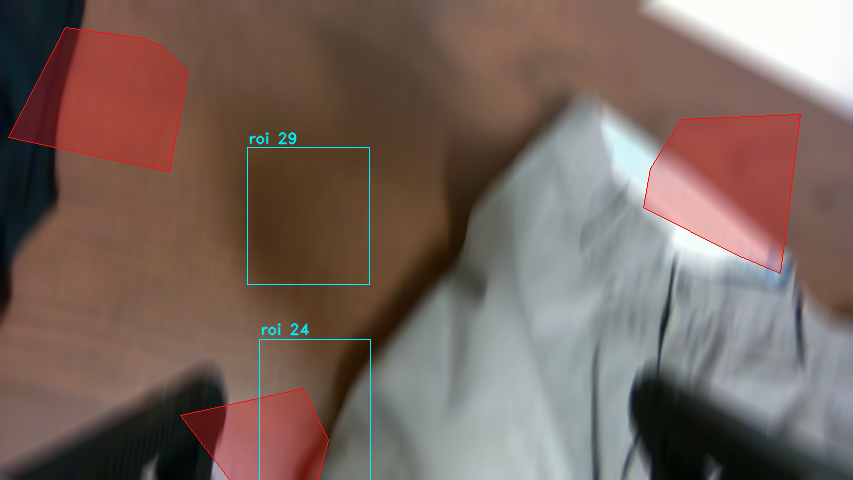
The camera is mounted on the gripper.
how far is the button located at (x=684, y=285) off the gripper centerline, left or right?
180 mm to the right
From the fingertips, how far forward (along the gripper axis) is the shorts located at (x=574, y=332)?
143 mm
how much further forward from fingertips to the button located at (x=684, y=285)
190 mm
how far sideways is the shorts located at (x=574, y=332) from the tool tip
88 mm to the right
